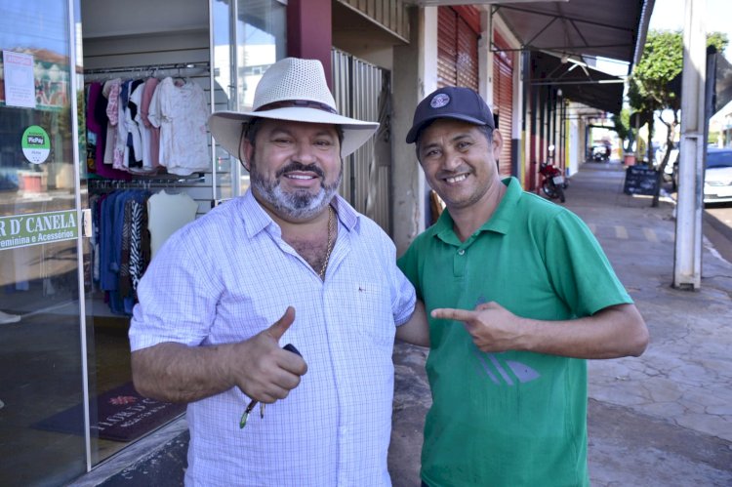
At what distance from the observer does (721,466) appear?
4.16 meters

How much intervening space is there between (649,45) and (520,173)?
6.30m

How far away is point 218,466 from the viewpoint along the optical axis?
1.89 metres

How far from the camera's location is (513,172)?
1738 cm

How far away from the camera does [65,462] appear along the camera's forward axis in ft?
11.5

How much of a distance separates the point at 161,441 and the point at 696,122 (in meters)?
7.50

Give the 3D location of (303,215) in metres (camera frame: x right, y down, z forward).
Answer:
(-0.19, -0.08, 2.08)

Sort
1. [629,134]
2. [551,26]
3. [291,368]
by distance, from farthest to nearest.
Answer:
[629,134]
[551,26]
[291,368]

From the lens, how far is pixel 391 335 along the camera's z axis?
222 cm

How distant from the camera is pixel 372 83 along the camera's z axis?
826 cm

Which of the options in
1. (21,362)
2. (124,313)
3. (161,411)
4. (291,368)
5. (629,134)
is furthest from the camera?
(629,134)

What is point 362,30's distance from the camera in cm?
792

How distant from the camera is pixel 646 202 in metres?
20.5

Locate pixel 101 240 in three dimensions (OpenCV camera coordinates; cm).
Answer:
(-221, -2, 580)

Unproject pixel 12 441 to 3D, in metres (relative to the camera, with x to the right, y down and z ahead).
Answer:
(-1.69, 0.94, 3.31)

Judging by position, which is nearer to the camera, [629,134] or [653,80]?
[653,80]

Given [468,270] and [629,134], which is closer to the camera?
[468,270]

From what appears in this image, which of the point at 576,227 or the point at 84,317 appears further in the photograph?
the point at 84,317

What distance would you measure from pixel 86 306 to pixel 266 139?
199 cm

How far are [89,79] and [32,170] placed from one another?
3970 mm

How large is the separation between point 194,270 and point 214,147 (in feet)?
11.3

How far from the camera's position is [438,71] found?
1021 centimetres

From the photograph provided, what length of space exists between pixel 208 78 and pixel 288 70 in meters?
4.36
